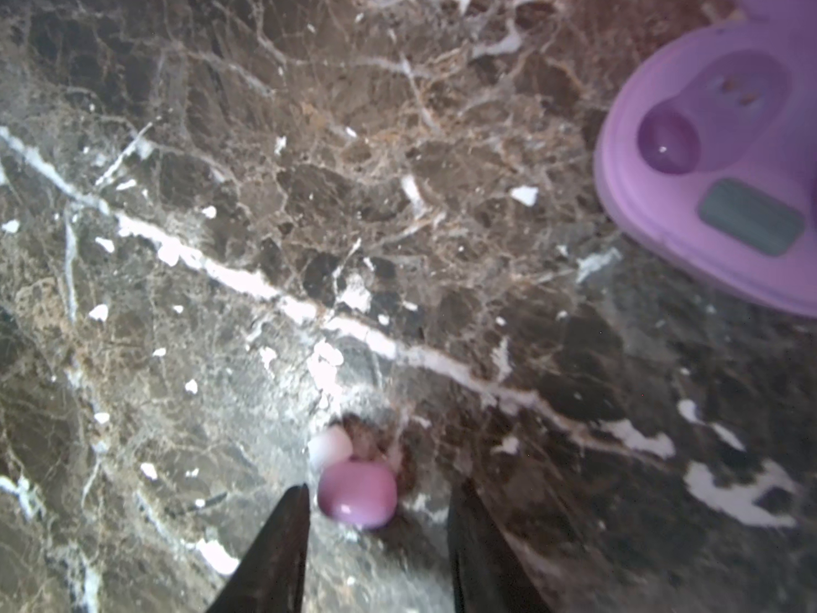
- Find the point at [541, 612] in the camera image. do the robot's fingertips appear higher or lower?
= higher
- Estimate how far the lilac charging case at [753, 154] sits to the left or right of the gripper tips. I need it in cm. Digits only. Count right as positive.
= 7.0
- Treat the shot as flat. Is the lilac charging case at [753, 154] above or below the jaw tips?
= above
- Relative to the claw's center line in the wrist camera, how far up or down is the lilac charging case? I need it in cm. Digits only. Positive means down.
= -7.8
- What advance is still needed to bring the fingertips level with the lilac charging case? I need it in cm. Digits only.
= 0.9
